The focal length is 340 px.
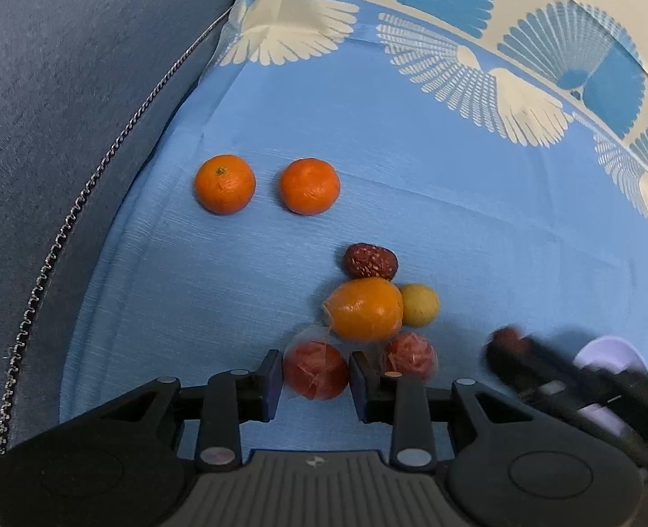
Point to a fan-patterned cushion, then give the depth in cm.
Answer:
[529, 44], 30.2 cm

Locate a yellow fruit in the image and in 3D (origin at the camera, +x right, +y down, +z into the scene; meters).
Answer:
(419, 305), at (0.056, 0.024, 0.188)

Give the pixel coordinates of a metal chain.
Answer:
(102, 166)

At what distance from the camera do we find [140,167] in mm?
219

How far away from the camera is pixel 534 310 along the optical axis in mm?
224

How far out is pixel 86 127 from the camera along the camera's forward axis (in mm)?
142

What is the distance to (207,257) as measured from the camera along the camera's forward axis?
0.646ft

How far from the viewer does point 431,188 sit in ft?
0.825

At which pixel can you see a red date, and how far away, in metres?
(370,261), 0.196 metres

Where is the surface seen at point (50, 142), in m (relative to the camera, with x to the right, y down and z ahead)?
(-0.135, -0.062, 0.116)

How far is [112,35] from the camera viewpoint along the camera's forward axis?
13.2 cm

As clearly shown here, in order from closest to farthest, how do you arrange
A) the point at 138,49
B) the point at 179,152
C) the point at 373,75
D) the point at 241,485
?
the point at 241,485, the point at 138,49, the point at 179,152, the point at 373,75

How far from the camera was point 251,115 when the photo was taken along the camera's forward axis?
0.251m

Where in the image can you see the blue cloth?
(462, 228)

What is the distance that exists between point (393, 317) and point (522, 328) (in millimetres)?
121

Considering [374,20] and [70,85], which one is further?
[374,20]

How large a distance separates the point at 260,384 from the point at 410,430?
2.22 inches

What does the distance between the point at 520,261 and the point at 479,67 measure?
0.861ft

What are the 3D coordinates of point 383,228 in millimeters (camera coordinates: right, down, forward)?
(41, -24, 228)

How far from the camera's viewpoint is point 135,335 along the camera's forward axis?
16.7 cm

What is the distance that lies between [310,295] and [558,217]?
256 mm

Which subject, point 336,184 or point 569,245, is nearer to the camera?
point 336,184

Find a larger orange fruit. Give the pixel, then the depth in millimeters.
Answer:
[366, 309], 170 millimeters
